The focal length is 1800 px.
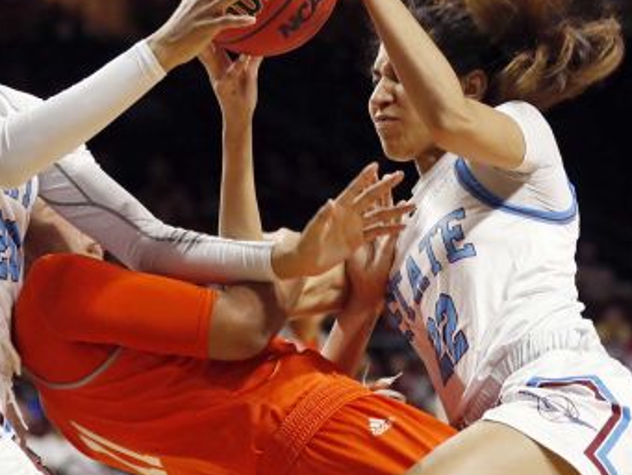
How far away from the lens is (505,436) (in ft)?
10.7

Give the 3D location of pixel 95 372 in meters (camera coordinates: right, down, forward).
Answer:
(-0.42, 0.26, 3.42)

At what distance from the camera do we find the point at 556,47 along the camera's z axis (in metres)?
3.81

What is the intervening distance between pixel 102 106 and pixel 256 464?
2.49 feet

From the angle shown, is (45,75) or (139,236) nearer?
(139,236)

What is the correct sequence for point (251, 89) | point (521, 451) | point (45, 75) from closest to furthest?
point (521, 451)
point (251, 89)
point (45, 75)

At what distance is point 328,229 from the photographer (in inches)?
134

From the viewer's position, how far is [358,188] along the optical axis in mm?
3433

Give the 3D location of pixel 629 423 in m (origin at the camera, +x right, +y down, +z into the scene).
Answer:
(0.58, 0.35, 3.37)

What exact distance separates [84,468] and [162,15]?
406 inches

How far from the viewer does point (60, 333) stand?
337cm

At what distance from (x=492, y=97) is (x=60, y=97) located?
1074 mm

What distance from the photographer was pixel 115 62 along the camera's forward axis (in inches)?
126

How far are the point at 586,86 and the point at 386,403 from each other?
86 cm

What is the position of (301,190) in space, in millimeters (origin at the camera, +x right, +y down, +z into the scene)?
(-144, -457, 17408)

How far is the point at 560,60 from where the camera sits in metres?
3.79

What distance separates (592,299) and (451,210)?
1270 centimetres

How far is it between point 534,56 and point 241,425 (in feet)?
3.36

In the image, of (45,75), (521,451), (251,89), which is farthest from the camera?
(45,75)

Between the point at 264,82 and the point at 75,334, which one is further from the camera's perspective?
the point at 264,82

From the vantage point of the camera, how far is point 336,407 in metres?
3.40

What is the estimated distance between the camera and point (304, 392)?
3430 millimetres
